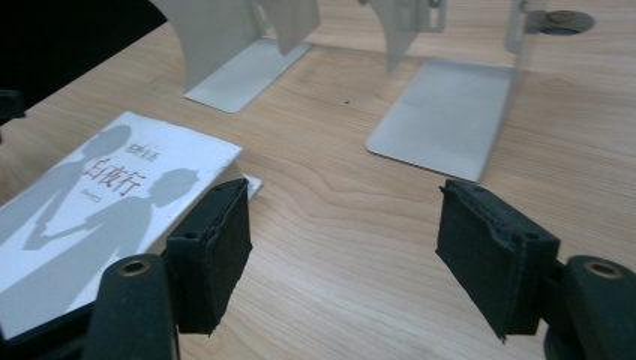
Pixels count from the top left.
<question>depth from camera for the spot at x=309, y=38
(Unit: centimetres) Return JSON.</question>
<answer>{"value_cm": 39.0}</answer>
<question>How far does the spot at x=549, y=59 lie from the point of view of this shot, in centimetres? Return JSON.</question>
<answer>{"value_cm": 27.1}</answer>
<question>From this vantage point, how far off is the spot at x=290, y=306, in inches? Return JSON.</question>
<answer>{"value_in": 7.2}</answer>
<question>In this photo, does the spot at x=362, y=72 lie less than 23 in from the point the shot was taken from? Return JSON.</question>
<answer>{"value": true}</answer>
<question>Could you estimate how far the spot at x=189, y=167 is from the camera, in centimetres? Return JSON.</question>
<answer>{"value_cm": 21.4}</answer>
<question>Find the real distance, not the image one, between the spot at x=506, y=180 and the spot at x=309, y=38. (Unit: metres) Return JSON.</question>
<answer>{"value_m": 0.283}</answer>
